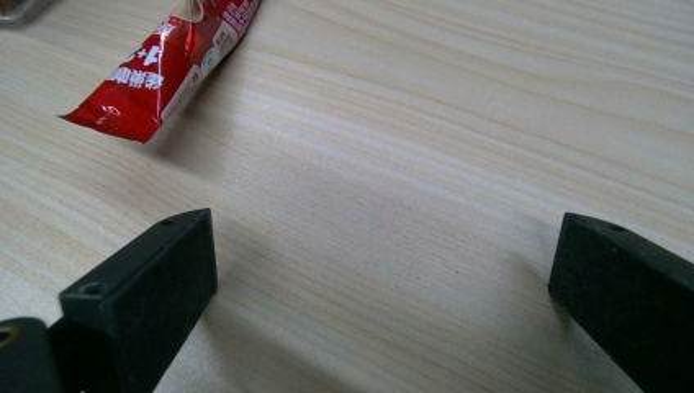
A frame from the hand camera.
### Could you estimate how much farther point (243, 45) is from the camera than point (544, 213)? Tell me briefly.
The gap is 3.1 cm.

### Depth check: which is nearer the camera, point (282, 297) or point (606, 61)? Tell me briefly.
Point (282, 297) is nearer.

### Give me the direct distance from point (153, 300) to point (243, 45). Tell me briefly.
Somewhere around 10.9 cm.

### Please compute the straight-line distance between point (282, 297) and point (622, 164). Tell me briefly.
About 11.5 cm apart.

